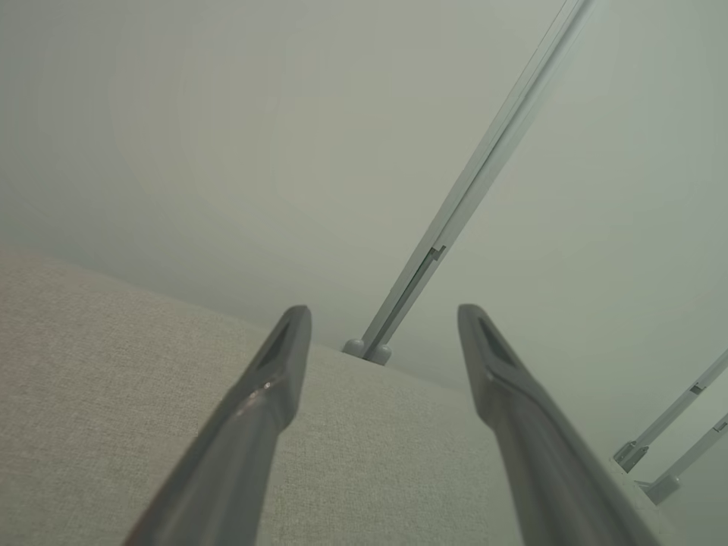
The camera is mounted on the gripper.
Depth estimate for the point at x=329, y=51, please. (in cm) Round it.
Its depth is about 58 centimetres.
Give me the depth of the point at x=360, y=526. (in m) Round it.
Depth: 0.26 metres.
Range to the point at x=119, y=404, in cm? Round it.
Looks like 27 centimetres.
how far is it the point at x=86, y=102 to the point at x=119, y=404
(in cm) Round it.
Estimated: 51 centimetres.
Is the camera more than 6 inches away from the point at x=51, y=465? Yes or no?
yes
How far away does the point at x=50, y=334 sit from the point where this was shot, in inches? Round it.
Its depth is about 12 inches.
